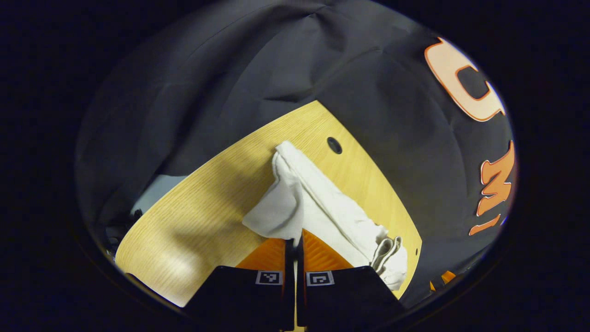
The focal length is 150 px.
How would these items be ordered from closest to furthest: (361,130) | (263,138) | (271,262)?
(271,262)
(263,138)
(361,130)

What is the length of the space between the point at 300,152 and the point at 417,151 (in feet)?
1.433

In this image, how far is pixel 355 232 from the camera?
26.6 cm

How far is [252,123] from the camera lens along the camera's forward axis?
1.378 ft

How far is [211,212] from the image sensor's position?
0.514 ft

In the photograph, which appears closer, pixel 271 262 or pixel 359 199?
pixel 271 262

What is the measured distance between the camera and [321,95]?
46.4cm

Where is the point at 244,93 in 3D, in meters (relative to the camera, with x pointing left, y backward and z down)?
(0.135, -0.337, -0.232)

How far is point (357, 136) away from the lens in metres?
0.512

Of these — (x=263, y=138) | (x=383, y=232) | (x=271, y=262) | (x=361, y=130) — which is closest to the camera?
(x=271, y=262)

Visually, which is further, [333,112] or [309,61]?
[333,112]

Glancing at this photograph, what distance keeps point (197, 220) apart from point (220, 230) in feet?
0.108

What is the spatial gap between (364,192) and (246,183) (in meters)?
0.322

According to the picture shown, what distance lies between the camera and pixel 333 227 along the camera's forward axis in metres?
0.246

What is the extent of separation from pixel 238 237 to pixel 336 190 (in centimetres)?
21.8

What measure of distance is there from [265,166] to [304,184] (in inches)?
2.87

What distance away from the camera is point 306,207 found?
0.236m

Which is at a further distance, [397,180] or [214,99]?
[397,180]

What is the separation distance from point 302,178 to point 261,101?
282mm

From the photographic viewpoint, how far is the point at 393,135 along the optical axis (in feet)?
1.368

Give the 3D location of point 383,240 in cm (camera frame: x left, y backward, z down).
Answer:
(-23.5, -29.5, 21.5)

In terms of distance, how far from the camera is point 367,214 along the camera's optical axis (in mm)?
340

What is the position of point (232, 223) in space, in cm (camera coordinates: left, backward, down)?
(7.9, -16.5, 7.9)
